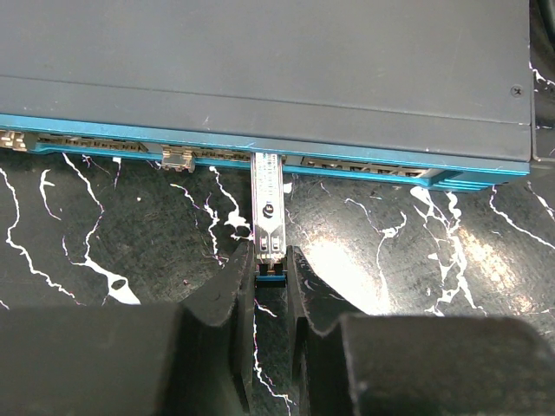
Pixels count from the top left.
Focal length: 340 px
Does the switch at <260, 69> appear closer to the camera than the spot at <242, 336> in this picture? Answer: no
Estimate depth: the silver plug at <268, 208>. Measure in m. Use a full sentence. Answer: The silver plug at <268, 208> has a depth from the camera of 0.141 meters.
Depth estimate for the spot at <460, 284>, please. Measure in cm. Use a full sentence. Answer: From the viewpoint of this photo, the spot at <460, 284> is 17.1 centimeters away.
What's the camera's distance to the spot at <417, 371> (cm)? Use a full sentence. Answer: Measured from the camera, the spot at <417, 371> is 3.1 centimeters away.
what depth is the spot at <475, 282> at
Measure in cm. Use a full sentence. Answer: In this image, the depth of the spot at <475, 282> is roughly 17.1 centimeters.
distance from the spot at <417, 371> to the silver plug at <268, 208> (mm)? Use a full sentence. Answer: The distance separating the spot at <417, 371> and the silver plug at <268, 208> is roughly 112 millimeters.
